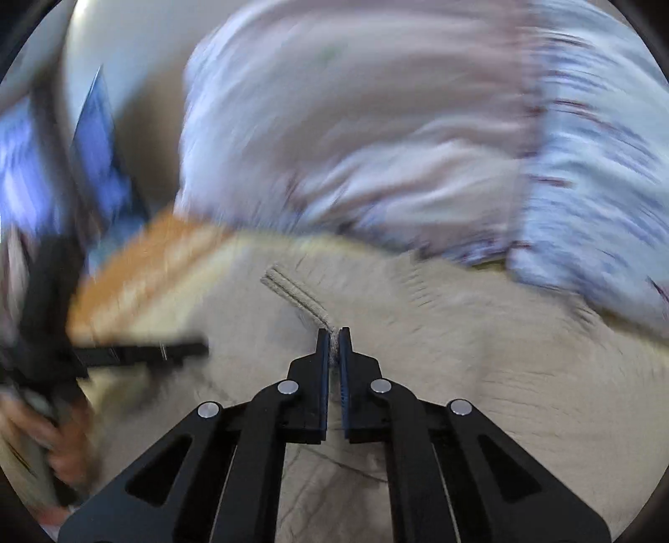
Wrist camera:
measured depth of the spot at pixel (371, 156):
8.6 inches
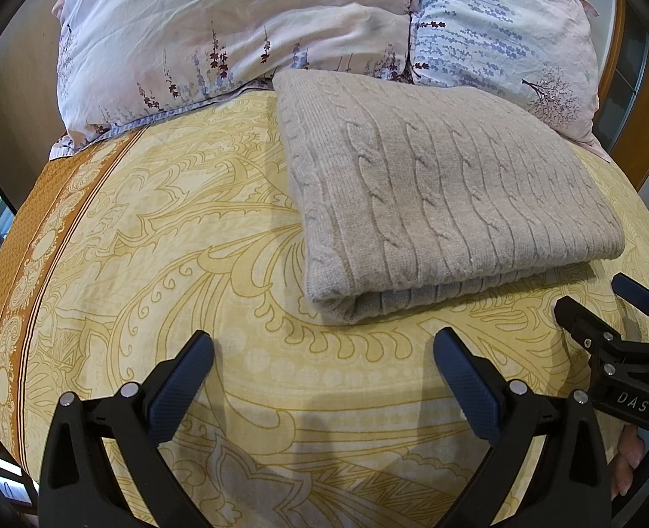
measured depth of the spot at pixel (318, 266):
3.5 inches
